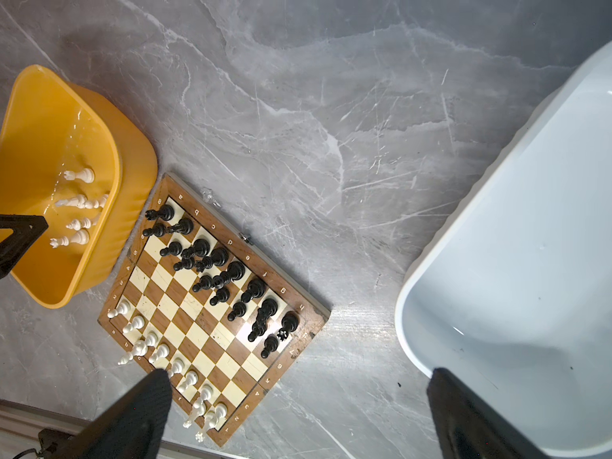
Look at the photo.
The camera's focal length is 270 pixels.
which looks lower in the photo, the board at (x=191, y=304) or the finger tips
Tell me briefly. The finger tips are lower in the photo.
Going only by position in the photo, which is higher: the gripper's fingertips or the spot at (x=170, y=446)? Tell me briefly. In the photo, the gripper's fingertips appear higher than the spot at (x=170, y=446).
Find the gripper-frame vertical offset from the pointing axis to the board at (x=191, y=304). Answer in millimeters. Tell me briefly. Go 134 mm down.
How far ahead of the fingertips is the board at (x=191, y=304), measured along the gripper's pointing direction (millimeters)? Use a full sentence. Only counting the approach direction, the board at (x=191, y=304) is forward of the fingertip plane by 192 mm.
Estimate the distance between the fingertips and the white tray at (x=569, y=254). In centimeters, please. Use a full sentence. The white tray at (x=569, y=254) is located 25.5 cm from the end effector's fingertips.
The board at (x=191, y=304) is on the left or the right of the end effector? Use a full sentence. To bring the tool in line with the board at (x=191, y=304), nudge it left.
